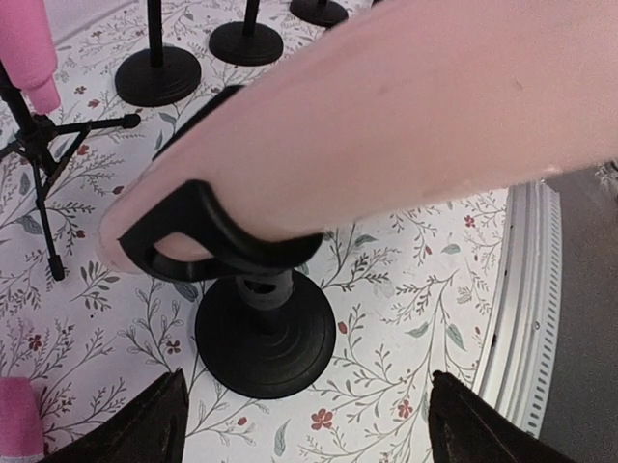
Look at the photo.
(1) Depth of the surface at (192,449) from the viewer? Measure in metres. Return JSON.
Solution: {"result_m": 0.202}
(2) Guess how far the surface at (559,201) is from the lens. Measure in metres. Return JSON.
Solution: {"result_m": 0.462}
(3) what is distance of the surface at (94,134) to the camera
Measure in metres. Return JSON.
Solution: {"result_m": 0.304}
(4) Along the viewing direction, how far away is the surface at (85,216)? Measure in metres. Return JSON.
Solution: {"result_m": 0.263}
